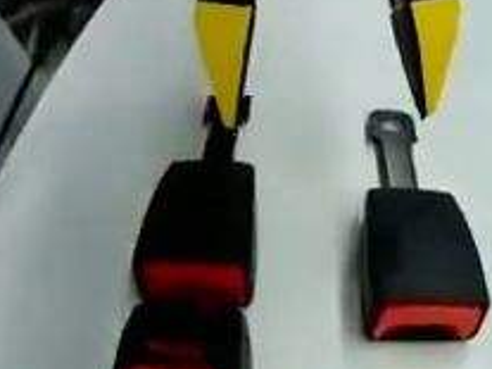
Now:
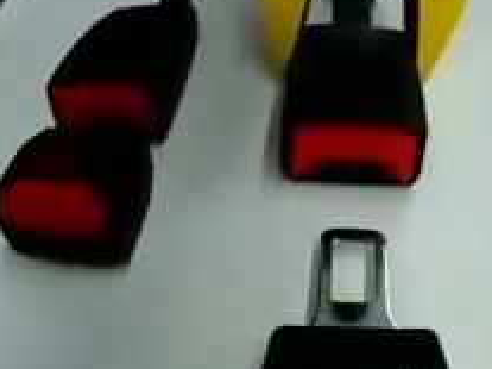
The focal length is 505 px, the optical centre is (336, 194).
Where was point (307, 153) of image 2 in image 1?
[387, 322]
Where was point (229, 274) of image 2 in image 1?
out of view
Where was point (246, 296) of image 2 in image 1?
out of view
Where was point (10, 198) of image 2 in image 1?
out of view
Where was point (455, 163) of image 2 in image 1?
out of view
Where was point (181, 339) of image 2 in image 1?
out of view
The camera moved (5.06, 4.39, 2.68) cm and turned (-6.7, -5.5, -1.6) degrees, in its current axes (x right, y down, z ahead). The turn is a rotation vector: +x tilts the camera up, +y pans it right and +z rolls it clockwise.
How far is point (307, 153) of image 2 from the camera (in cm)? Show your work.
Match in image 1: (387, 322)
Lens distortion: small
With the camera's turn undone = (387, 322) rotated by (6.7, 5.5, 1.6) degrees = (432, 264)
Shift in x = 432 − 307 = 125 px
Pixels from centre = 432 − 336 = 96 px
Depth = (focal length × move right − pixels from centre × move ahead) / shift = (505 × 5.06 − 96 × 2.68) / 125 = (2555.3 − 257.28) / 125 = 2298.02 / 125 = 18.4 cm
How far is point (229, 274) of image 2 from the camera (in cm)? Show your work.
Match in image 1: out of view, so can't triangulate
Depth by eye ≈ 16.5 cm
